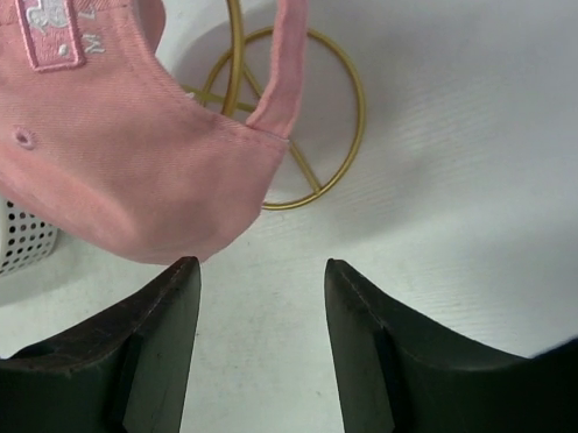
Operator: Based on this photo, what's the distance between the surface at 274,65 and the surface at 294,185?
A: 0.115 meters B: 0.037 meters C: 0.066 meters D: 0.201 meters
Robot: D
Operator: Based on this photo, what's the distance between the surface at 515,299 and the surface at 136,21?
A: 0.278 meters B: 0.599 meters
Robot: A
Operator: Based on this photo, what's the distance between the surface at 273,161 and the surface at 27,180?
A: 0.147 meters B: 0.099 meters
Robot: B
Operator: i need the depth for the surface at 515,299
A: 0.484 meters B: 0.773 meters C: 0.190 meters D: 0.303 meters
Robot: D
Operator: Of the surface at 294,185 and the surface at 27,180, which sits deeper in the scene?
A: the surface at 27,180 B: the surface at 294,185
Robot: B
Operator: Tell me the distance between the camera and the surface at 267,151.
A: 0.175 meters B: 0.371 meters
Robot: A
